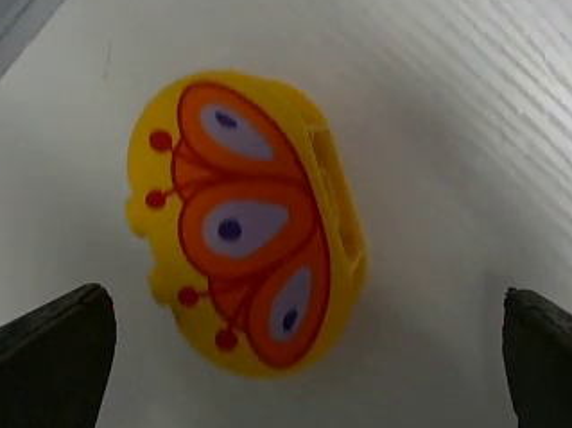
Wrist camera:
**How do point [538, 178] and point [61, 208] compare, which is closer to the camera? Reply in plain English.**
The nearer one is point [538, 178].

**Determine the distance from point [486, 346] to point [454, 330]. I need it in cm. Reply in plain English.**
I'd say 0.9 centimeters.

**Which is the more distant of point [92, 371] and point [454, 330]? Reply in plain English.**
It's point [454, 330].

